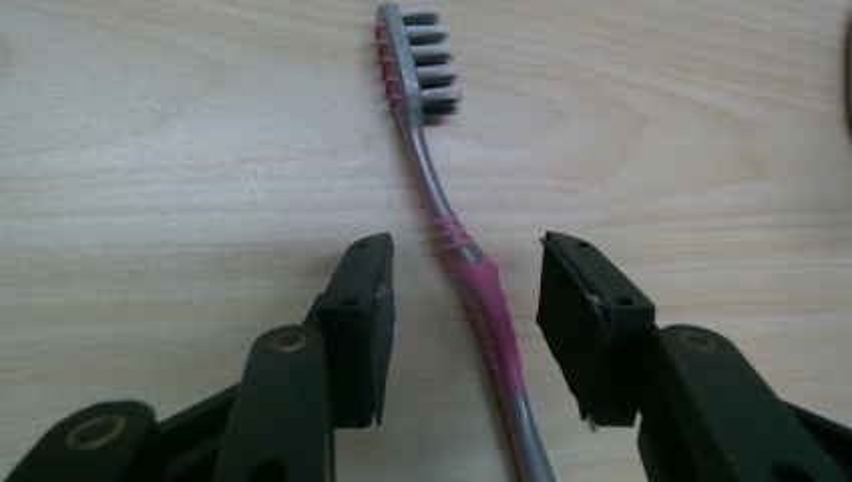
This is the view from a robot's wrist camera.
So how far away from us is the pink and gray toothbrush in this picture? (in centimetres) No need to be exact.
11 centimetres
